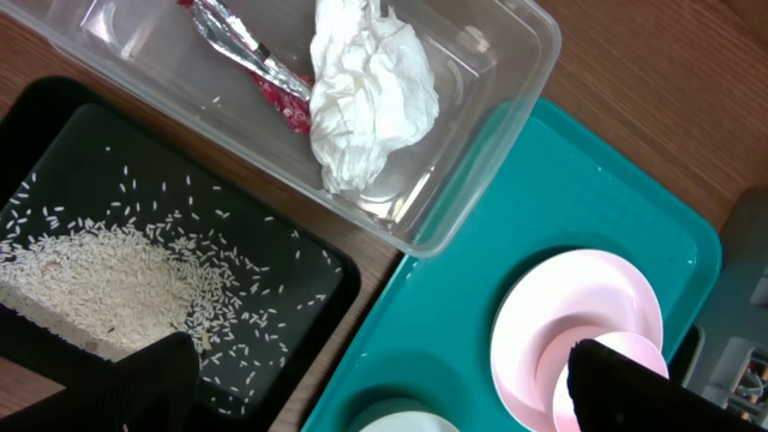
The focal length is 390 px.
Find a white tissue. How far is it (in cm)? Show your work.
Location: (375, 108)
Edge pixels: (312, 96), (437, 96)
Apparent size = 437 - 312 = 125 px
Real size: about 10.0 cm
Distance from the camera = focal length * real size / apparent size = 390 * 10.0 / 125 = 31.2 cm
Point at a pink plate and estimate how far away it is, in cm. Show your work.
Location: (585, 288)
Edge pixels: (495, 385), (641, 273)
Apparent size = sqrt((641 - 495)^2 + (385 - 273)^2) = 184 px
Real size: about 18.5 cm
Distance from the camera = focal length * real size / apparent size = 390 * 18.5 / 184 = 39.2 cm
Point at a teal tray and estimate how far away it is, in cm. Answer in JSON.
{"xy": [569, 199], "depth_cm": 38.5}
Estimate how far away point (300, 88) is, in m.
0.294
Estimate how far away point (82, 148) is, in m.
0.300
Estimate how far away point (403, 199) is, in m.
0.350
